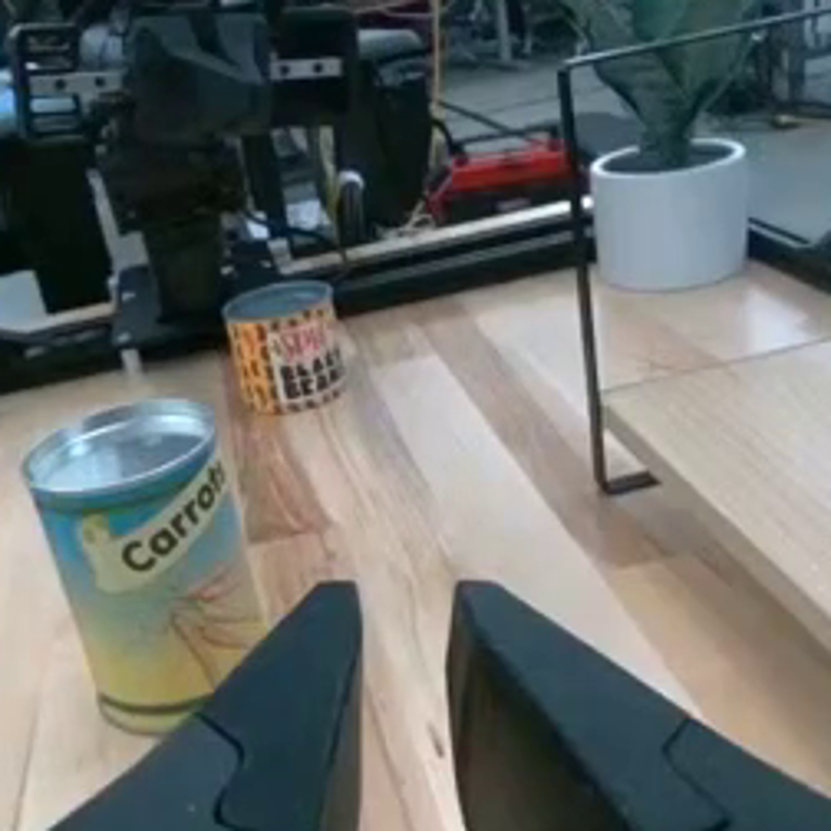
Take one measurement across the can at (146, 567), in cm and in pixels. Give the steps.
True span ≈ 6.2 cm
Edge pixels: (67, 593), (242, 536)
Span in the image = sqrt((242 - 67)^2 + (593 - 536)^2) = 184 px
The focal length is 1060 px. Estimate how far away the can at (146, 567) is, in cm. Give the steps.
Depth = focal length * true span / span in the image = 1060 * 6.2 / 184 = 35.7 cm
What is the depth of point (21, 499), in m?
0.58
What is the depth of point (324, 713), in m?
0.07
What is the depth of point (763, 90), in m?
4.53
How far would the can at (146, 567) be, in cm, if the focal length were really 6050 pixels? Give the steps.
Depth = focal length * true span / span in the image = 6050 * 6.2 / 184 = 203.9 cm
